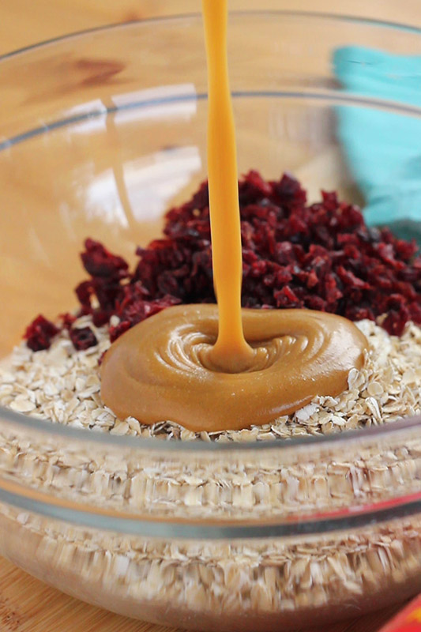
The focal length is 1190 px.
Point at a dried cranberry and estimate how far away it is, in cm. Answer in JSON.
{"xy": [102, 261], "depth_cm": 49.8}
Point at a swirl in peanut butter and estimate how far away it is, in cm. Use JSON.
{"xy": [212, 393], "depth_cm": 39.7}
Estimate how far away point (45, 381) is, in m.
0.45
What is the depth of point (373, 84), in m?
0.54
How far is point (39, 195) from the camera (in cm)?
52.9
